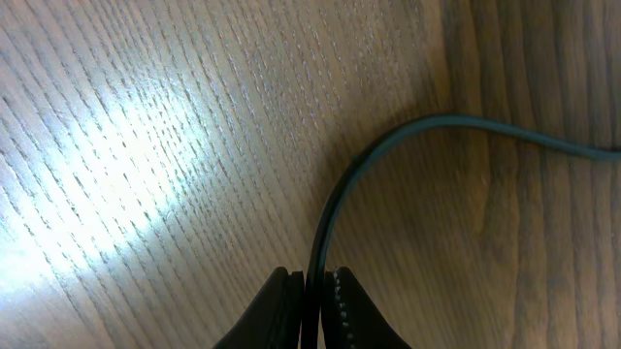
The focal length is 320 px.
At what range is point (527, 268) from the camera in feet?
0.499

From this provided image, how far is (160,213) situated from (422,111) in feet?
0.379

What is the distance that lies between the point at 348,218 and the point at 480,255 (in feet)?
0.221

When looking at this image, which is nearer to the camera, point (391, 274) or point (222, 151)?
point (222, 151)

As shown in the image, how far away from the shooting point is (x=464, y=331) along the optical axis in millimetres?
160

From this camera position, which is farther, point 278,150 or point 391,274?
point 391,274

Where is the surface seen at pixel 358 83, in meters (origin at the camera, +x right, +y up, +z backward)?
(0.018, 0.035, -0.122)

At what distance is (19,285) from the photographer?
13.5 cm

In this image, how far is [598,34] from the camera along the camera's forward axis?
124 mm

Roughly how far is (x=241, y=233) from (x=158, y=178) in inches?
1.58

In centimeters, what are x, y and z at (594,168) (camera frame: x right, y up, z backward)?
(12.6, 0.3, -14.0)

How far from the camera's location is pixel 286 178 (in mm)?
131

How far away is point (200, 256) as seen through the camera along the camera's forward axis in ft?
0.450

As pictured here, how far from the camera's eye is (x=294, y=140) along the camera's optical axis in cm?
12.7

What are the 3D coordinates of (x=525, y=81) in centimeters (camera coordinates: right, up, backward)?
(8.7, 3.8, -12.7)

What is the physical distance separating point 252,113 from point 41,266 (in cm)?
11.2

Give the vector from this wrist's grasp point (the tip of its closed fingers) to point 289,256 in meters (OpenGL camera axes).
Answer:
(-0.009, -0.003, -0.045)

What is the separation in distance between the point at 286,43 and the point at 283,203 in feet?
0.207

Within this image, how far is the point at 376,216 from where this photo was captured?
0.454ft

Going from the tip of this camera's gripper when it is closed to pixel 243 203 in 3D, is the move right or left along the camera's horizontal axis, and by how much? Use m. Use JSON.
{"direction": "left", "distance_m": 0.028}

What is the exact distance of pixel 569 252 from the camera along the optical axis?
0.151 m

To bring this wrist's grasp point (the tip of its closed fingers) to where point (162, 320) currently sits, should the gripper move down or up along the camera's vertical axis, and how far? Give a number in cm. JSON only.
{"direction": "down", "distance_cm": 3.4}

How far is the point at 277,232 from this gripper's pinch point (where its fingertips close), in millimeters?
45

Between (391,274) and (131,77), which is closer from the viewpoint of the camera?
(131,77)

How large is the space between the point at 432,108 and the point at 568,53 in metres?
0.058
